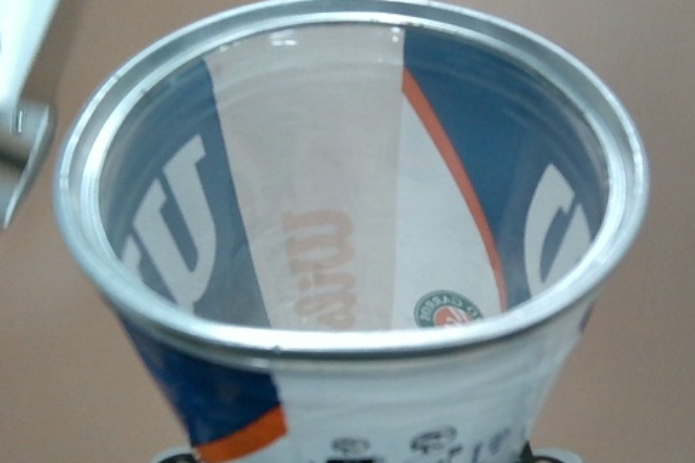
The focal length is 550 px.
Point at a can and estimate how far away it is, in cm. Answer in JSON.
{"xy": [351, 213], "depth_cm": 15.5}
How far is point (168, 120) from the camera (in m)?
0.113
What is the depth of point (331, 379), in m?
0.069
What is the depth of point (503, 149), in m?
0.131
